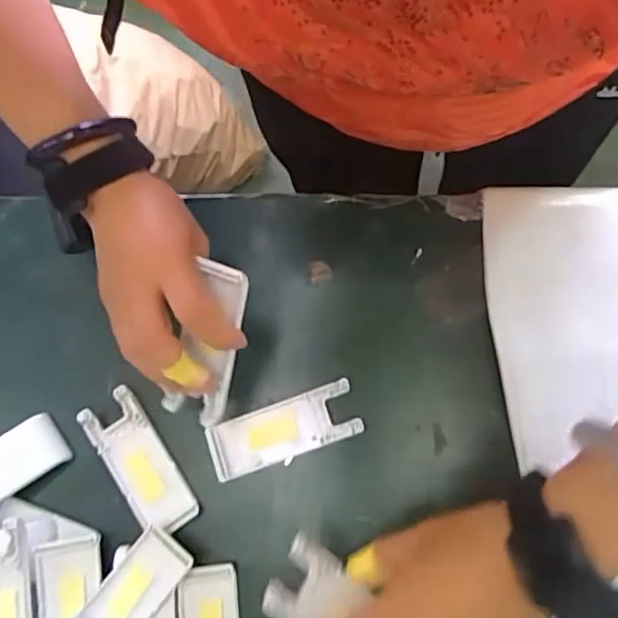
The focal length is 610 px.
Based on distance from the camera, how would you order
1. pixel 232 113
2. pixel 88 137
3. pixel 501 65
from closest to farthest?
pixel 501 65 → pixel 88 137 → pixel 232 113

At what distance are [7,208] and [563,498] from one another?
1.463 ft

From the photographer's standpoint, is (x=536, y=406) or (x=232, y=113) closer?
(x=536, y=406)

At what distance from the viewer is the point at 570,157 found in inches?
23.31

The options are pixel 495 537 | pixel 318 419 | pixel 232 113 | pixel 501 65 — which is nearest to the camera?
pixel 501 65

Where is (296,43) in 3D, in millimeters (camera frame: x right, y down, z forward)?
(-6, -120, 272)

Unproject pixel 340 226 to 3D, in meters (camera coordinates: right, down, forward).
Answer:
(0.025, -0.066, 0.477)

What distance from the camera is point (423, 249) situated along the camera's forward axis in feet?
1.509

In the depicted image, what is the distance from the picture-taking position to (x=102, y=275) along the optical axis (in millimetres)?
395

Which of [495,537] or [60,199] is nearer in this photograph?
[495,537]

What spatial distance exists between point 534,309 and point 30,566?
382mm

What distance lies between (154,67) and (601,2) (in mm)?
866

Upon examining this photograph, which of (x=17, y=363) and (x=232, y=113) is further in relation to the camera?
(x=232, y=113)

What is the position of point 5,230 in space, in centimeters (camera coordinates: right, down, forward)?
(-23.7, -6.2, 49.1)

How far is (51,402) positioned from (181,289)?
162 mm

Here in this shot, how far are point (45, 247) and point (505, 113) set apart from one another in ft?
1.172

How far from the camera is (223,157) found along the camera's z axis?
3.757 ft

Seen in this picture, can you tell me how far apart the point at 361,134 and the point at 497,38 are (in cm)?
19.8

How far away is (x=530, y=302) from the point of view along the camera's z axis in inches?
17.17

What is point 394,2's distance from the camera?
246 millimetres

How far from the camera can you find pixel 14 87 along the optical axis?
369mm

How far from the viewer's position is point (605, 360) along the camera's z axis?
1.362 ft

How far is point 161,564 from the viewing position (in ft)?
1.337
